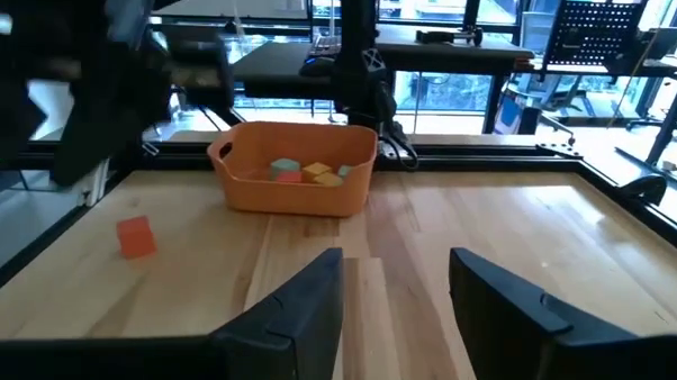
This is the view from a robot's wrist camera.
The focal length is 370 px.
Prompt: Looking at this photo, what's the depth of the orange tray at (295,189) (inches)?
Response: 17.3 in.

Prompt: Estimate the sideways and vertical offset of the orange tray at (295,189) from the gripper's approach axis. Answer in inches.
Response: 3.8 in left / 3.4 in down.

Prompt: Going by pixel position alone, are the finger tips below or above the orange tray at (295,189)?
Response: Below.

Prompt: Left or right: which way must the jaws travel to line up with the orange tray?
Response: Left.

